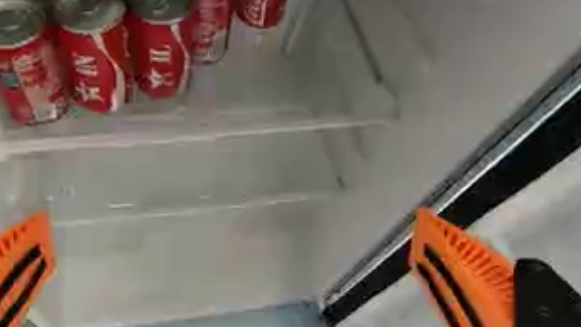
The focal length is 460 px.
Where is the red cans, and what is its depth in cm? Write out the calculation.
Location: (93, 50)
Endpoints: (63, 54), (126, 47)
Size in pixels = sqrt((126 - 63)**2 + (54 - 47)**2) = 63 px
Real size ~ 5.1 cm
Distance from the camera = focal length * real size / size in pixels = 460 * 5.1 / 63 = 37.2 cm
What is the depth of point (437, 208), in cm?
44.1
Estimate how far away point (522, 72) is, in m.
0.31
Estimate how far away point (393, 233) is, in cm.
51.3
